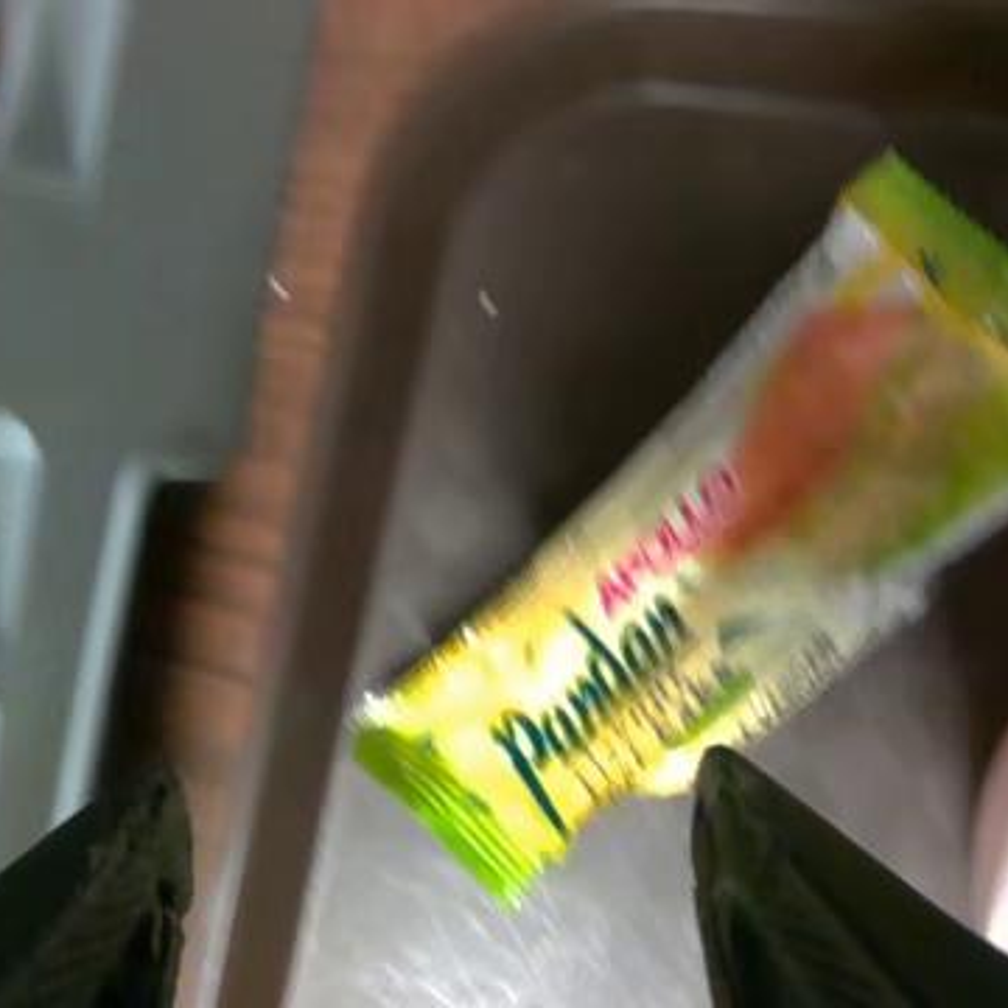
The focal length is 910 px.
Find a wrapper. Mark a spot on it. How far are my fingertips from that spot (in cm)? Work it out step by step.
Where the fingertips would meet: at (421, 833), depth ≈ 9.5 cm
Wrapper: at (740, 600), depth ≈ 14.9 cm
Ahead = object depth − fingertip depth = 14.9 − 9.5 = 5.4 cm
Right of the fingertips ≈ 5.2 cm
Down from the fingertips ≈ -1.8 cm
Total distance = √(ahead² + right² + down²) = √(5.4² + 5.2² + (-1.8)²) = 7.7 cm
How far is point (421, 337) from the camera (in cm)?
17.7
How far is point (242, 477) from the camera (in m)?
0.186
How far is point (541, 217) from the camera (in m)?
0.172
